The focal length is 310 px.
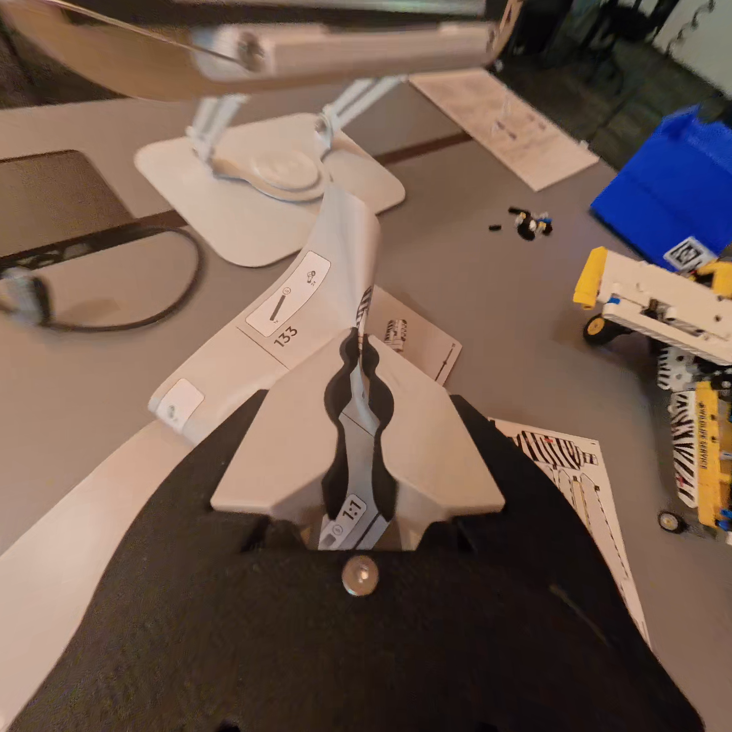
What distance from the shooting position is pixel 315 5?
0.468 ft

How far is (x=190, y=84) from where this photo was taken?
0.442ft

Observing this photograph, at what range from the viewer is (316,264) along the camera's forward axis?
0.18m

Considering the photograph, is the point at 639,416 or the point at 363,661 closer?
the point at 363,661

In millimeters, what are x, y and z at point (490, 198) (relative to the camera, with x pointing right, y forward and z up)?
(160, 394, 215)

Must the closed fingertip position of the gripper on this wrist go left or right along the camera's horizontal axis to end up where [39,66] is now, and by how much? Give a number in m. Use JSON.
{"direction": "left", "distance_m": 1.308}

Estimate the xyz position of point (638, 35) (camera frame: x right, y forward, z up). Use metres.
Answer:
(2.500, 2.818, 3.031)

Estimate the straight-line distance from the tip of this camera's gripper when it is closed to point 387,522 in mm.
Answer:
119

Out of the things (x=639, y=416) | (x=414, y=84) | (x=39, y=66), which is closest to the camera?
(x=639, y=416)

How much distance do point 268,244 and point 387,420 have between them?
22.5 cm

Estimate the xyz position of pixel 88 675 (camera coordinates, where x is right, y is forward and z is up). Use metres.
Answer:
(-0.038, 0.042, -0.042)

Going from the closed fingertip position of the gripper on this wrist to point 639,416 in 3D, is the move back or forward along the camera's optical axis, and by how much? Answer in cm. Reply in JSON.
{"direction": "forward", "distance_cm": 13.6}

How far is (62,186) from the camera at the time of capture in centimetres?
24.3

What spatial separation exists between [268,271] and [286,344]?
0.11m

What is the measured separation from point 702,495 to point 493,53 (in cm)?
36.6

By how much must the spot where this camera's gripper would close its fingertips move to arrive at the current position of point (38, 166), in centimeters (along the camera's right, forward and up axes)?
(-26.2, 9.3, 14.5)

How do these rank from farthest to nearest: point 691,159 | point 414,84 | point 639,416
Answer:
point 414,84 > point 691,159 > point 639,416

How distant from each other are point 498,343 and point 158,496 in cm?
28.2

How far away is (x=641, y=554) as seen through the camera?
22.7cm

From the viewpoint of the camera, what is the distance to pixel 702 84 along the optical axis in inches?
148.33

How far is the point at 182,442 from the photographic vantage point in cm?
16.5

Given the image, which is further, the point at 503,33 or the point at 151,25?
the point at 503,33

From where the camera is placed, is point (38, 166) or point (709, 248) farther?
point (709, 248)

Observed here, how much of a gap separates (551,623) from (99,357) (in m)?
0.25

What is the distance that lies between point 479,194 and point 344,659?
0.46 meters

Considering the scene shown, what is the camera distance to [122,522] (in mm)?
144

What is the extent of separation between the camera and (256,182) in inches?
11.28
